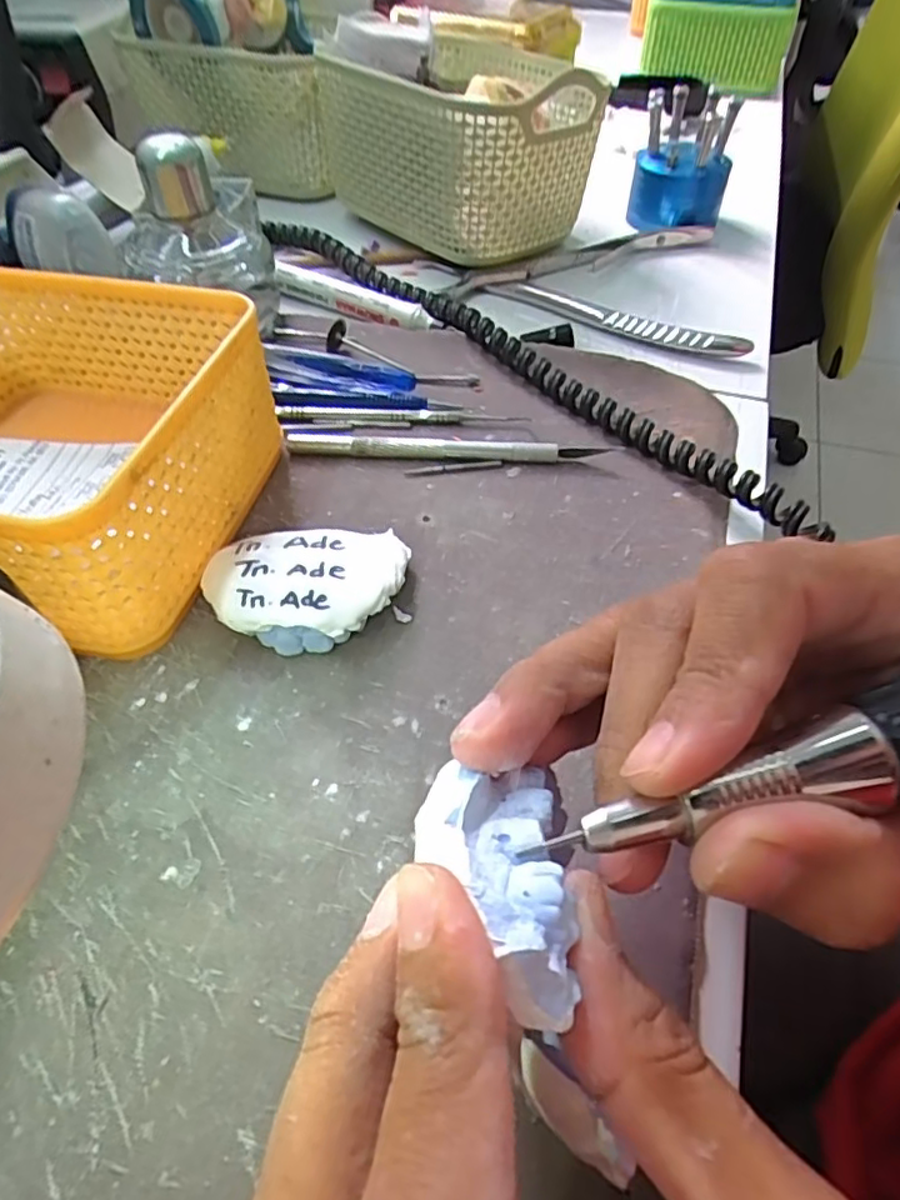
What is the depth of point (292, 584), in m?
0.23
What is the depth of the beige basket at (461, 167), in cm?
41.8
